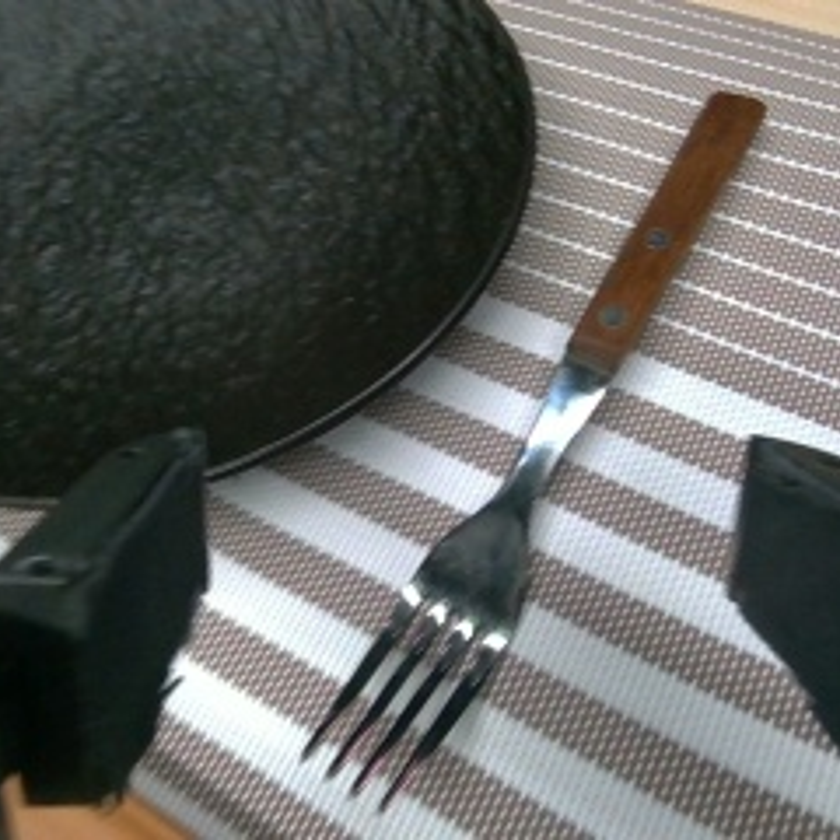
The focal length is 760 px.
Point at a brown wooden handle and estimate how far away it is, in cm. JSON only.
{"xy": [656, 250], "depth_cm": 18.6}
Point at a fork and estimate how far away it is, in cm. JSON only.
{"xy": [460, 603], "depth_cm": 16.2}
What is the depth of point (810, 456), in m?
0.090
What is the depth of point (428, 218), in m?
0.193
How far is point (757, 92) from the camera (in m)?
0.222
